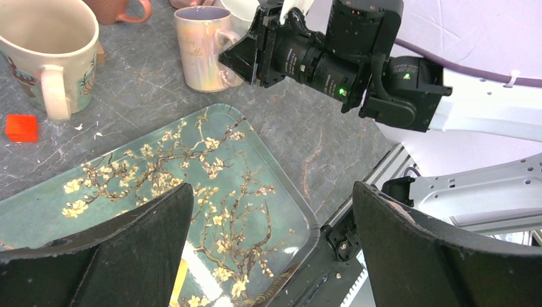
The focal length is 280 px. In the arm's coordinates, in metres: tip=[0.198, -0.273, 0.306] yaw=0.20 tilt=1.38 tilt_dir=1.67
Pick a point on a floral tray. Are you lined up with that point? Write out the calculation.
Floral tray: pixel (253, 236)
Going straight down, the gripper lands at: (168, 253)
Error right in the picture ≈ 0.126 m
Error up in the picture ≈ 0.034 m
Picture right, in the arm's axes = (cos(yaw), sin(yaw)) = (cos(0.20), sin(0.20)) = (0.980, 0.199)
Picture up, in the arm's axes = (-sin(yaw), cos(yaw)) = (-0.199, 0.980)
Move = error right * picture right + error up * picture up = 0.126 * (0.980, 0.199) + 0.034 * (-0.199, 0.980) = (0.117, 0.058) m
Target = tip + move = (0.198, -0.273) + (0.117, 0.058) = (0.315, -0.215) m
Length of the move = sqrt(0.117^2 + 0.058^2) = 0.131 m
Lined up (within 0.02 m)? 0.131 >= 0.02, so no
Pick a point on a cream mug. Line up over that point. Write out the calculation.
Cream mug: pixel (50, 28)
Going straight down, the gripper lands at: (168, 253)
Error right in the picture ≈ -0.191 m
Error up in the picture ≈ 0.232 m
Picture right, in the arm's axes = (cos(yaw), sin(yaw)) = (cos(0.20), sin(0.20)) = (0.980, 0.199)
Picture up, in the arm's axes = (-sin(yaw), cos(yaw)) = (-0.199, 0.980)
Move = error right * picture right + error up * picture up = -0.191 * (0.980, 0.199) + 0.232 * (-0.199, 0.980) = (-0.233, 0.189) m
Target = tip + move = (0.198, -0.273) + (-0.233, 0.189) = (-0.035, -0.084) m
Length of the move = sqrt((-0.233)^2 + 0.189^2) = 0.300 m
Lined up already (within 0.02 m)? 0.300 >= 0.02, so no
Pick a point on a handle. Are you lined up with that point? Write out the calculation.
Handle: pixel (57, 105)
Going straight down, the gripper lands at: (168, 253)
Error right in the picture ≈ -0.148 m
Error up in the picture ≈ 0.117 m
Picture right, in the arm's axes = (cos(yaw), sin(yaw)) = (cos(0.20), sin(0.20)) = (0.980, 0.199)
Picture up, in the arm's axes = (-sin(yaw), cos(yaw)) = (-0.199, 0.980)
Move = error right * picture right + error up * picture up = -0.148 * (0.980, 0.199) + 0.117 * (-0.199, 0.980) = (-0.168, 0.085) m
Target = tip + move = (0.198, -0.273) + (-0.168, 0.085) = (0.030, -0.188) m
Length of the move = sqrt((-0.168)^2 + 0.085^2) = 0.188 m
Lined up (within 0.02 m)? 0.188 >= 0.02, so no
